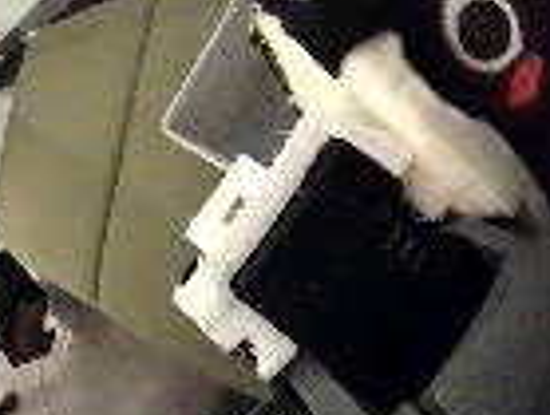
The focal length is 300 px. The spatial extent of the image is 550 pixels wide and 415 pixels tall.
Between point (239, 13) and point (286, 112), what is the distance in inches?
6.33

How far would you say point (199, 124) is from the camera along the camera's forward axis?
1.162 ft

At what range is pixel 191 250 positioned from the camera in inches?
18.63

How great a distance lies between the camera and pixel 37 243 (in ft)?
1.871

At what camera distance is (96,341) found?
3.322 ft

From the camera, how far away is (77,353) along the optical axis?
3.387 feet

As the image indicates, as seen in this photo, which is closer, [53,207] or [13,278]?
[53,207]

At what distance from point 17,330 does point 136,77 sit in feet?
3.257

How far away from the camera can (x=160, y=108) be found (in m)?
0.515

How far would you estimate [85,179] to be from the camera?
54.4 cm

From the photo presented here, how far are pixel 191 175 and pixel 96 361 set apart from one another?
1037 mm

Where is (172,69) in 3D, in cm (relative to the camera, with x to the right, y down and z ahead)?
(-17.4, -26.5, 51.7)

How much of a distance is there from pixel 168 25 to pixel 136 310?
569 mm

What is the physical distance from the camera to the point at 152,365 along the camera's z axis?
0.940 meters

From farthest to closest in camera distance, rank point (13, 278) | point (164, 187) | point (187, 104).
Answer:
1. point (13, 278)
2. point (164, 187)
3. point (187, 104)

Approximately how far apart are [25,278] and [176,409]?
2.542ft

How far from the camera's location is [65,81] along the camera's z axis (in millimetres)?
598

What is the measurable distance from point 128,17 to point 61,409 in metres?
1.664

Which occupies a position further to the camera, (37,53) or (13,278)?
(13,278)

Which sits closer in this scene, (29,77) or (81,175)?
(81,175)

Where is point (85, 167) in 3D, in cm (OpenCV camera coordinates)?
(-39.3, -9.0, 54.7)

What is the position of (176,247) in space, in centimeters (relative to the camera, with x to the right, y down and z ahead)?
(-15.8, 6.7, 48.0)

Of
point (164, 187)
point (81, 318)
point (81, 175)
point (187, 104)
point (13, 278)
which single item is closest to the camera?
point (187, 104)
